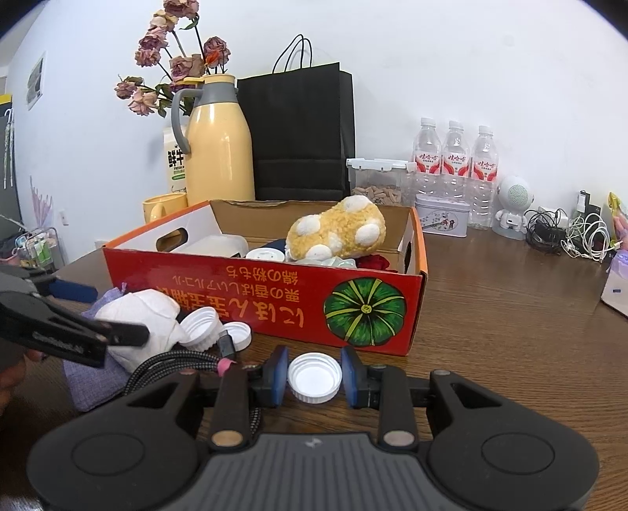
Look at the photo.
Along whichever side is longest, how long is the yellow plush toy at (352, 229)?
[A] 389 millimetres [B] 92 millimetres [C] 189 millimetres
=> B
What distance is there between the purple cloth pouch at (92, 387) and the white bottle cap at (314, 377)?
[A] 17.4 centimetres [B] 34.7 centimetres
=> A
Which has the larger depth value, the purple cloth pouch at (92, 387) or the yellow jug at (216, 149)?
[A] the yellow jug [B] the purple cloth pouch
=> A
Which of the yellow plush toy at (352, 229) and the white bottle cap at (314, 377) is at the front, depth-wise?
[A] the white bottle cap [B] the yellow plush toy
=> A
